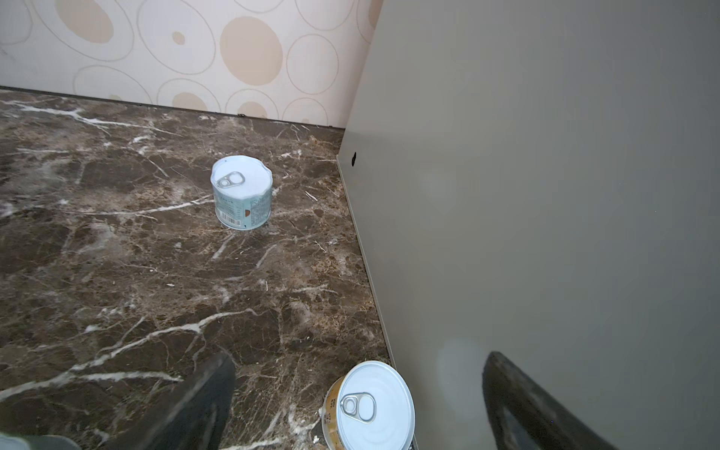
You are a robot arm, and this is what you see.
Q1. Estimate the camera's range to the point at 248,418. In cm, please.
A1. 24.3 cm.

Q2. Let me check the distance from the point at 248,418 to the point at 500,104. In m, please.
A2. 0.331 m.

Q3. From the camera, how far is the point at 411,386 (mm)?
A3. 275 mm.

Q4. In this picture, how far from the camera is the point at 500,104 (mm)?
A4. 174 mm.

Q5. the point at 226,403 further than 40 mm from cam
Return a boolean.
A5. True

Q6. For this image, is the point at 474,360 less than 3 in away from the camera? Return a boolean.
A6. False

